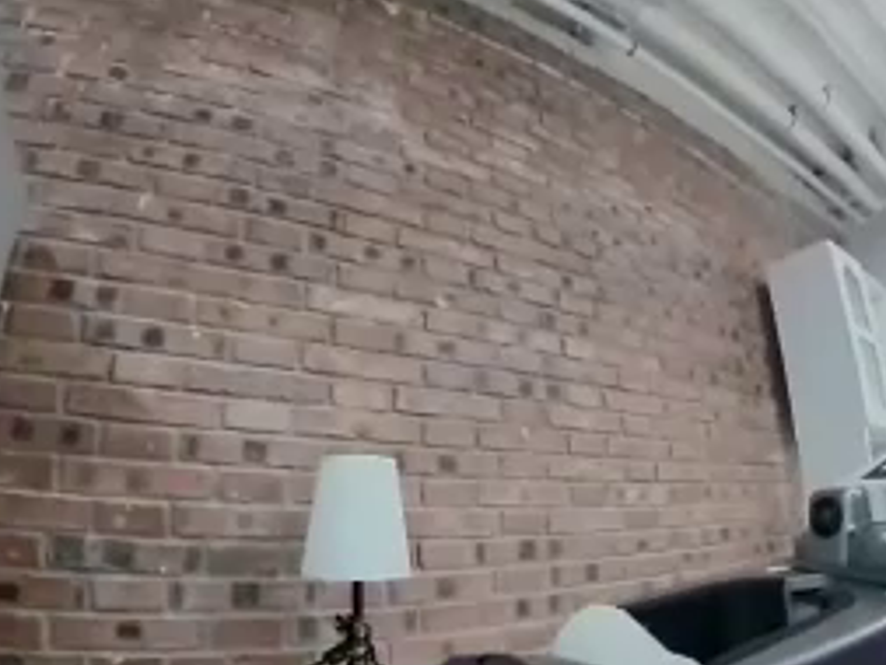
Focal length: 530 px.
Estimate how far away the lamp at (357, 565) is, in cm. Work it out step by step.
Physical size ≈ 14.6 cm
Edge pixels: (302, 565), (407, 565)
Size in pixels = 407 - 302 = 105 px
Depth = focal length · physical size / size in pixels = 530 · 14.6 / 105 = 73.7 cm
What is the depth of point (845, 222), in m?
2.477
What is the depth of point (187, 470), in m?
0.790
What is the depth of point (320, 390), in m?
0.929
